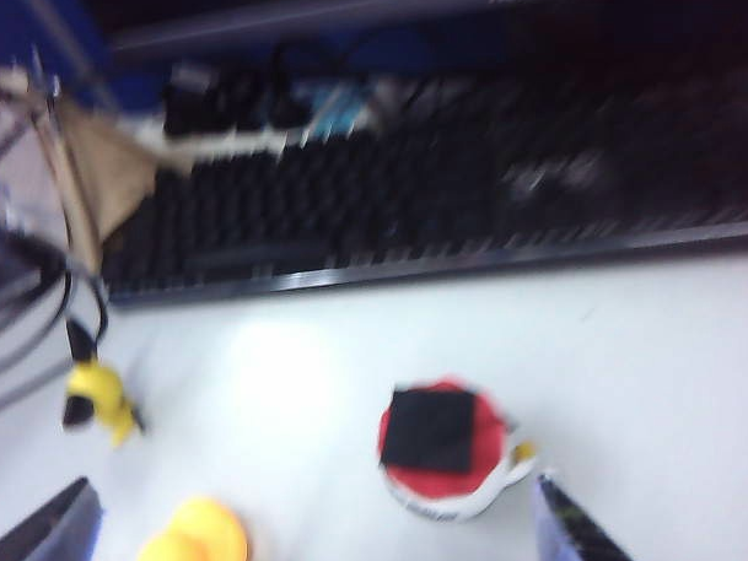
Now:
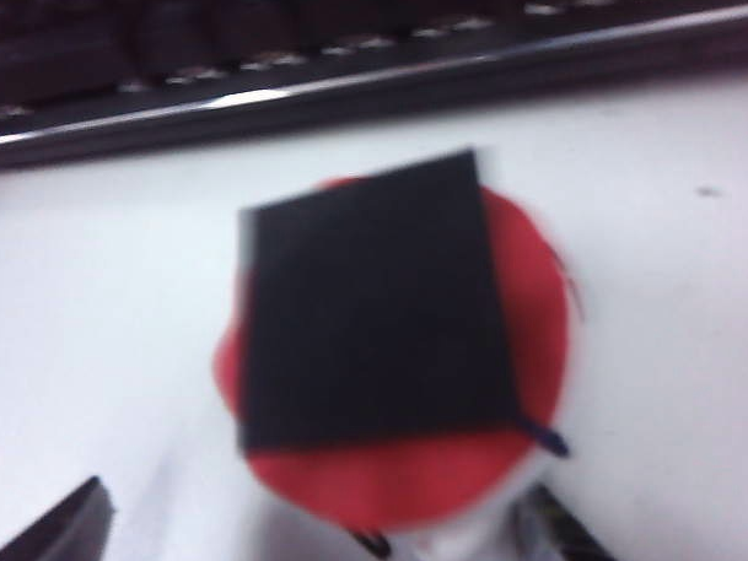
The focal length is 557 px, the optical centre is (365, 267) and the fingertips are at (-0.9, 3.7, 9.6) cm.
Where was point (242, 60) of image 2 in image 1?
[380, 261]
